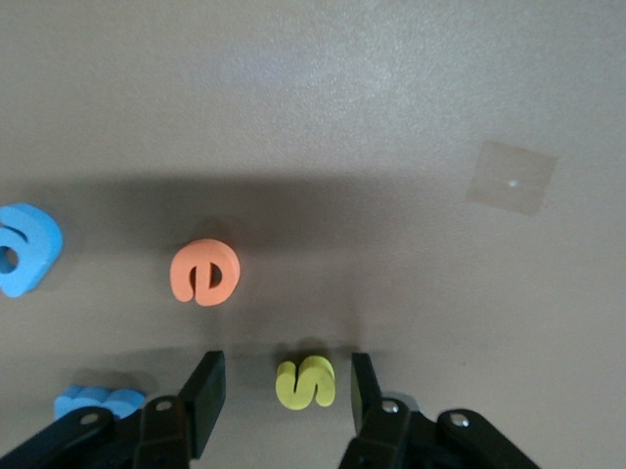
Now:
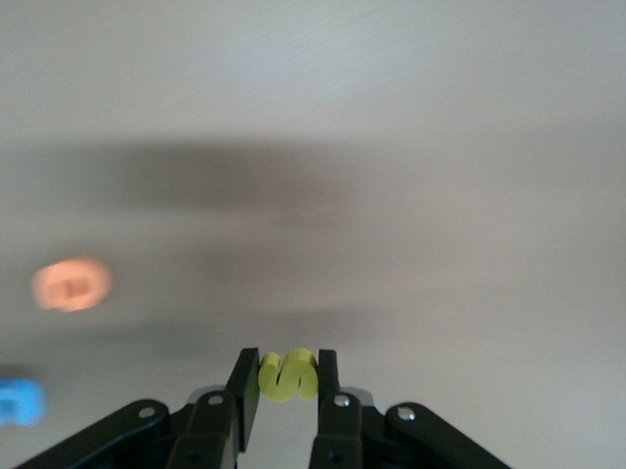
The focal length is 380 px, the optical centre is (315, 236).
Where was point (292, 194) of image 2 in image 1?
[475, 163]
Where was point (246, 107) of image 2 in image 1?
[429, 51]
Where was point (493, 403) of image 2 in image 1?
out of view
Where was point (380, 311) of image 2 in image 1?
[572, 318]
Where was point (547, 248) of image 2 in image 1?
out of view
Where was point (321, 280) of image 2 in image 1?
[500, 275]
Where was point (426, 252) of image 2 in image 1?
out of view
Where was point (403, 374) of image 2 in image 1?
[594, 405]
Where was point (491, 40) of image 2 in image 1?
out of view
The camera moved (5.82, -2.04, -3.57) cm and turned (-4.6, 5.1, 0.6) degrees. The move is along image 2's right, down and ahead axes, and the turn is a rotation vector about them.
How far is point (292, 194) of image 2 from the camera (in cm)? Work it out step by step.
Same point in image 1: (475, 163)
Lens distortion: small
Without the rotation = (475, 163) rotated by (4.6, -5.1, -0.6) degrees = (438, 132)
Parallax in x = 438 - 292 = 146 px
Pixels from centre = 438 - 315 = 123 px
Depth = (focal length · move right - pixels from centre · move ahead) / parallax = (380 · 5.82 - 123 · (-3.57)) / 146 = (2211.6 - (-439.11)) / 146 = 2650.71 / 146 = 18.2 cm
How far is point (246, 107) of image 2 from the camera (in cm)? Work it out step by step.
Same point in image 1: (429, 51)
Lens distortion: small
Without the rotation = (429, 51) rotated by (4.6, -5.1, -0.6) degrees = (395, 15)
Parallax in x = 395 - 246 = 149 px
Pixels from centre = 395 - 315 = 80 px
Depth = (focal length · move right - pixels from centre · move ahead) / parallax = (380 · 5.82 - 80 · (-3.57)) / 149 = (2211.6 - (-285.6)) / 149 = 2497.2 / 149 = 16.8 cm
